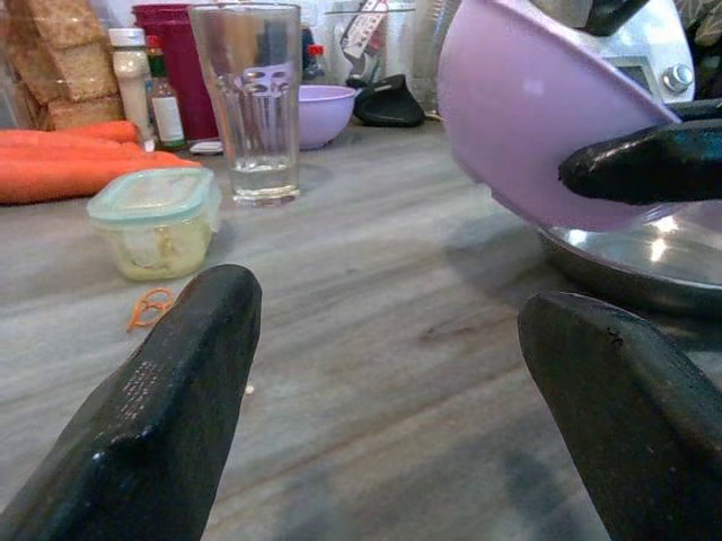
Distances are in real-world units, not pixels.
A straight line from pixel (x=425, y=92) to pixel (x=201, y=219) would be 22.7 in long.
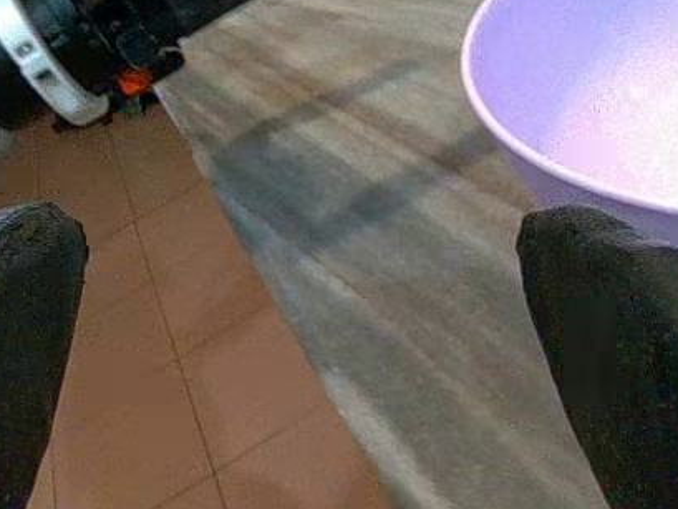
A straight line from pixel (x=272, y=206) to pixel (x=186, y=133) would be 4.2 in long.
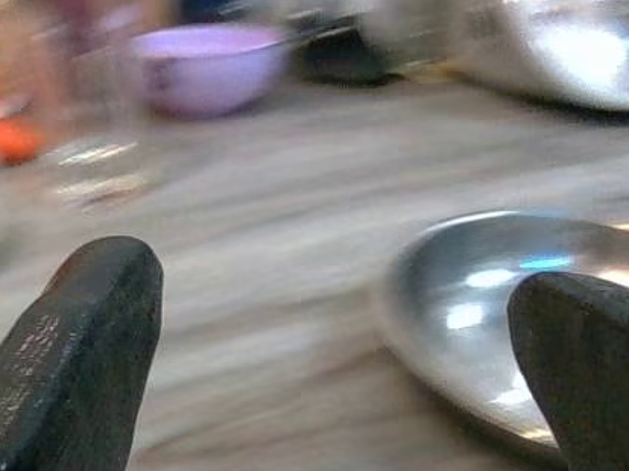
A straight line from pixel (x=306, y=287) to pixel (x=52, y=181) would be 8.5 in long.
